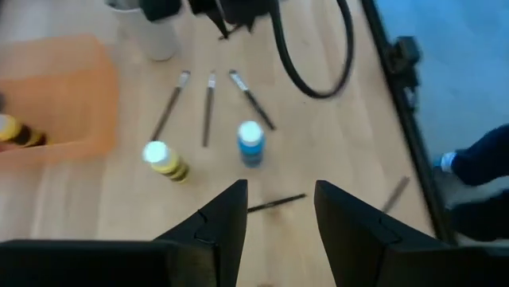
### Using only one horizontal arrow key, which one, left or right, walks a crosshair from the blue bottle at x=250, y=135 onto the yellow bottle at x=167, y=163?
left

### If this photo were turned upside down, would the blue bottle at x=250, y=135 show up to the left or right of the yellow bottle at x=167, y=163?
left

